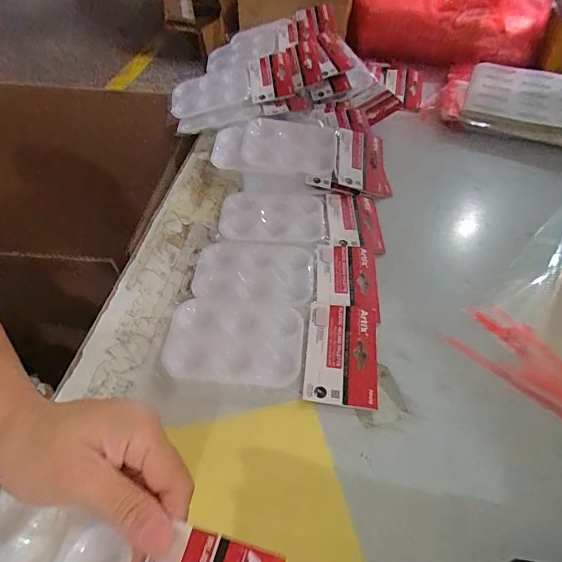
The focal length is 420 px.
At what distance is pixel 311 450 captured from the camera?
0.330 meters

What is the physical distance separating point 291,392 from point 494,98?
1.874 ft

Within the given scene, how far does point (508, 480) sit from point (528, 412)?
6.3 centimetres

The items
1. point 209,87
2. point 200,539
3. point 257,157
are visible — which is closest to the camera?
point 200,539

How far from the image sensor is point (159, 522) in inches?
7.70

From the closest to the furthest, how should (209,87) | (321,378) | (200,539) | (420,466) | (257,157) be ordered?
(200,539) < (420,466) < (321,378) < (257,157) < (209,87)

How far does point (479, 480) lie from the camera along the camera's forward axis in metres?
0.313

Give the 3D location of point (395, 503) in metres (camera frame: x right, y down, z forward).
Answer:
(0.084, 0.164, 0.307)

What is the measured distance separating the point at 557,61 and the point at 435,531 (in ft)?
3.194

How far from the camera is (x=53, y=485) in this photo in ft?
0.639

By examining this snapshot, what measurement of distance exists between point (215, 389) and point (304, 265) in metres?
0.166

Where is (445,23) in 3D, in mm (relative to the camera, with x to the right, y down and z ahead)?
(276, -433, 699)

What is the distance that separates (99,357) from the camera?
38.0cm

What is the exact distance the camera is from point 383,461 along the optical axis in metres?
0.325

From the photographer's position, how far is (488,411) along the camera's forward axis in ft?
1.142

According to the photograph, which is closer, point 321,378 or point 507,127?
point 321,378

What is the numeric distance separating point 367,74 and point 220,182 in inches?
12.27

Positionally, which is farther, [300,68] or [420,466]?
[300,68]

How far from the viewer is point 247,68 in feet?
2.166

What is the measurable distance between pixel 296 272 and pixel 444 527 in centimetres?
25.6

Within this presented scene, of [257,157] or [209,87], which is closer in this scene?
[257,157]

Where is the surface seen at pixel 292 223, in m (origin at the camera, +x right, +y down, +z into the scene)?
(0.014, -0.069, 0.499)

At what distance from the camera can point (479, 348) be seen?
0.386 metres
